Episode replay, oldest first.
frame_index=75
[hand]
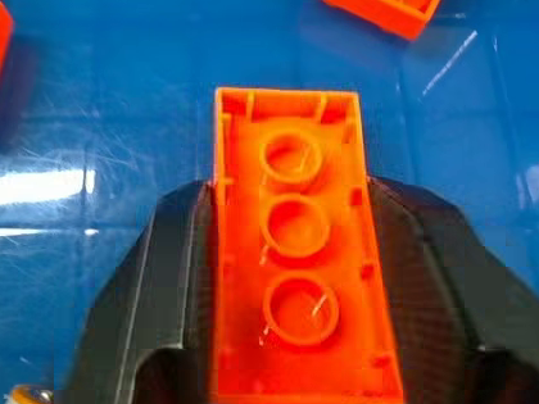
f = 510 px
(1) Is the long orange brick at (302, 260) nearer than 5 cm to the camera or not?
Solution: no
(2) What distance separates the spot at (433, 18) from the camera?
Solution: 14.7 cm
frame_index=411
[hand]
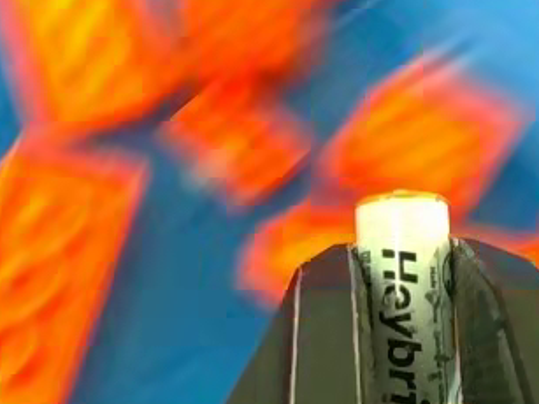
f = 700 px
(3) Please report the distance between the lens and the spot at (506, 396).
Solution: 6.5 cm
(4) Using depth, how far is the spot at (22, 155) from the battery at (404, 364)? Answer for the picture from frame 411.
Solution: 12.2 cm
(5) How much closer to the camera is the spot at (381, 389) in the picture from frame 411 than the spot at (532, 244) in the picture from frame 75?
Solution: 4.1 cm
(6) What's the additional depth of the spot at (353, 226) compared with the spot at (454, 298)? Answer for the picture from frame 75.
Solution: 4.1 cm
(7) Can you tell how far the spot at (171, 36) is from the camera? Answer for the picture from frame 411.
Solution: 19.1 cm
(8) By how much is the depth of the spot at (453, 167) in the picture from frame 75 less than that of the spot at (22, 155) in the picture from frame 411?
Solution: 4.3 cm
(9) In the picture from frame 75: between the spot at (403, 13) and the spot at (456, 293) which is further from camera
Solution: the spot at (403, 13)
